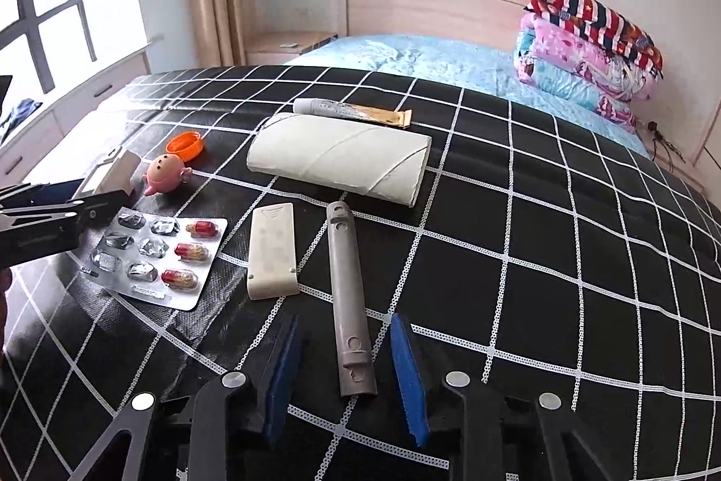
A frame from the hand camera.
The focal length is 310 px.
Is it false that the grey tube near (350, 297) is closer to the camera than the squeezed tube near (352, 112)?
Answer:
no
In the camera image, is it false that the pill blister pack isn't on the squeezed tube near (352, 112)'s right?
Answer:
no
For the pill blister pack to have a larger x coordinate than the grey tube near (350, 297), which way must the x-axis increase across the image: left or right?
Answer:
left
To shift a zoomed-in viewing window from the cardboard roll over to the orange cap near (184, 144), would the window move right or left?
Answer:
left
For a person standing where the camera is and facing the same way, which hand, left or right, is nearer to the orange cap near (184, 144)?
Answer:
left
